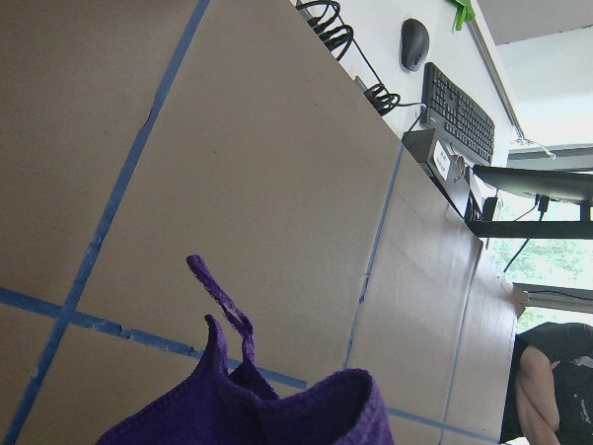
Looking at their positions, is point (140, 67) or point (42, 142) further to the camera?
point (140, 67)

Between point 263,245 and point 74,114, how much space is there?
233mm

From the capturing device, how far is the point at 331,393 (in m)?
0.136

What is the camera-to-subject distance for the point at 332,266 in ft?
1.989

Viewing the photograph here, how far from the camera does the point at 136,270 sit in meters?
0.389

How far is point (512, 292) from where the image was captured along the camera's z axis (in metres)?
1.263

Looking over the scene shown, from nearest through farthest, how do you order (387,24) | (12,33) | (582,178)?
(12,33), (582,178), (387,24)

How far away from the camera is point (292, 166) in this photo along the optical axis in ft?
1.775

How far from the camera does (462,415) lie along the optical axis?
992 mm

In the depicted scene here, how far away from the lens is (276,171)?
0.522 m

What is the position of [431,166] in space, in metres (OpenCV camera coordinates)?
(0.268, -0.112, 0.914)

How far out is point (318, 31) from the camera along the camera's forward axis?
66.0 centimetres

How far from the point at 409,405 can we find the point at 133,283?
0.588 meters

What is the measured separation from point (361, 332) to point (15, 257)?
47.3cm

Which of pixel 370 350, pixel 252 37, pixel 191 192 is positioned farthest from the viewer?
pixel 370 350

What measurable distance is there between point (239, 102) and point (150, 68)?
104mm

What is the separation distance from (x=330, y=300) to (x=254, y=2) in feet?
1.205

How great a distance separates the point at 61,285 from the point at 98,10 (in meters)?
0.216

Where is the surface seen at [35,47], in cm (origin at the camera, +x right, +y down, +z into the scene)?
(-18.6, -12.4, 32.5)

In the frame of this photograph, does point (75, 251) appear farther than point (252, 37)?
No

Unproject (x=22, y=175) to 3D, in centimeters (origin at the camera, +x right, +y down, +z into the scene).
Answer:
(-19.2, -3.3, 32.0)

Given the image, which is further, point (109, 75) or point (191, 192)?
point (191, 192)

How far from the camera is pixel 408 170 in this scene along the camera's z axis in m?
0.769
